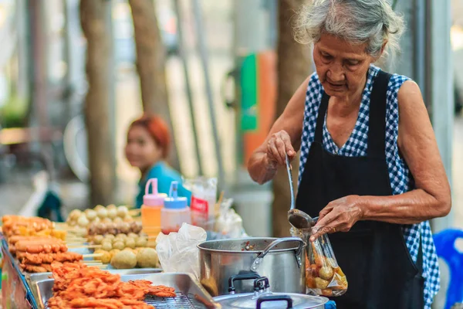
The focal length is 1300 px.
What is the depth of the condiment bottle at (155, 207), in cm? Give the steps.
Edge pixels: (157, 179), (146, 234)
Physical size ~ 28.8 cm
Size in the image = sqrt((157 - 146)**2 + (234 - 179)**2) = 56 px
Distance = focal length * physical size / size in the image = 1300 * 28.8 / 56 = 668.6 cm
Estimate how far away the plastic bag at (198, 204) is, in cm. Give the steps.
Edge pixels: (205, 177), (205, 229)
Physical size ~ 25.7 cm
Size in the image = 229 - 177 = 52 px
Distance = focal length * physical size / size in the image = 1300 * 25.7 / 52 = 642.5 cm
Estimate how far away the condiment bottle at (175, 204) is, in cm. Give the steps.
Edge pixels: (175, 181), (175, 232)
Physical size ~ 24.0 cm
Size in the image = 232 - 181 = 51 px
Distance = focal length * physical size / size in the image = 1300 * 24.0 / 51 = 611.8 cm
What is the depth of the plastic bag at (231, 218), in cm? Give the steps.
Edge pixels: (231, 197), (231, 238)
Physical size ~ 19.8 cm
Size in the image = 238 - 197 = 41 px
Distance = focal length * physical size / size in the image = 1300 * 19.8 / 41 = 627.8 cm
